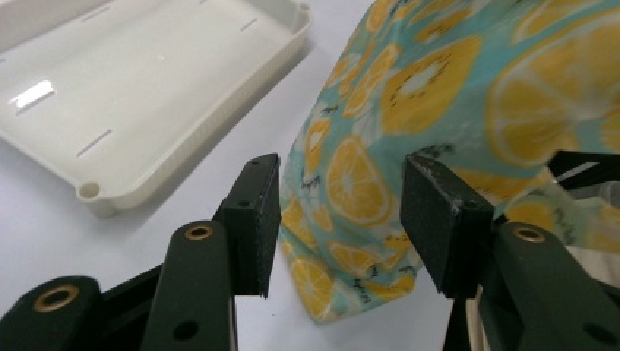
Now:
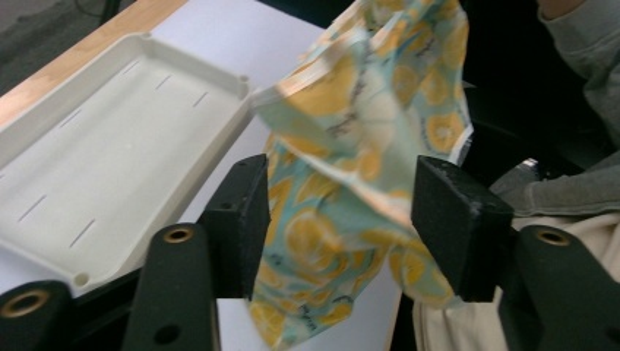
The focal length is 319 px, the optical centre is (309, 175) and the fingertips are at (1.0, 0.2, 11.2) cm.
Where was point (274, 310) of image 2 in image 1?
[321, 272]
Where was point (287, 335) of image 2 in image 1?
[337, 304]
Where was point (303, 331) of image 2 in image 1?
[355, 302]
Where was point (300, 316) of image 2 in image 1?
[352, 284]
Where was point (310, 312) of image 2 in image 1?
[376, 276]
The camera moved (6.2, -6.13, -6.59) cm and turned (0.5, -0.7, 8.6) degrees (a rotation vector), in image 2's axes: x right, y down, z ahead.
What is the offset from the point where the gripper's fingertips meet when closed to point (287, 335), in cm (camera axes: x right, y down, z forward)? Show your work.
Match in image 1: (337, 304)
Lens distortion: small
Corrected for the turn = (337, 304) rotated by (-0.5, 0.7, -8.6) degrees = (360, 301)
Disparity in x = 360 - 287 = 73 px
Pixels from centre = 360 - 309 = 51 px
Depth = (focal length * move right - pixels from centre * move ahead) / disparity = (319 * 6.2 - 51 * (-6.59)) / 73 = (1977.8 - (-336.09)) / 73 = 2313.89 / 73 = 31.7 cm
Right of the camera ~ -2.3 cm
Down from the camera ~ 16.0 cm
Offset = (right, down, depth) - fingertips = (-2.3, 16.0, 31.7) - (1.0, 0.2, 11.2) = (-3.3, 15.8, 20.5) cm
Would the fingertips close on that exact spot? no
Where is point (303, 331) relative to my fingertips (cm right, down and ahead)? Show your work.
Match in image 1: (355, 302)
Lens distortion: small
Corrected for the turn = (355, 302) rotated by (-0.5, 0.7, -8.6) degrees = (378, 297)
Disparity in x = 378 - 303 = 75 px
Pixels from centre = 378 - 309 = 69 px
Depth = (focal length * move right - pixels from centre * move ahead) / disparity = (319 * 6.2 - 69 * (-6.59)) / 75 = (1977.8 - (-454.71)) / 75 = 2432.51 / 75 = 32.4 cm
Right of the camera = (x - centre x) * depth / focal length = (303 - 309) * 32.4 / 319 = -0.6 cm
Down from the camera = (y - centre y) * depth / focal length = (331 - 175) * 32.4 / 319 = 15.8 cm
Offset = (right, down, depth) - fingertips = (-0.6, 15.8, 32.4) - (1.0, 0.2, 11.2) = (-1.6, 15.6, 21.2) cm
Would the fingertips close on that exact spot? no
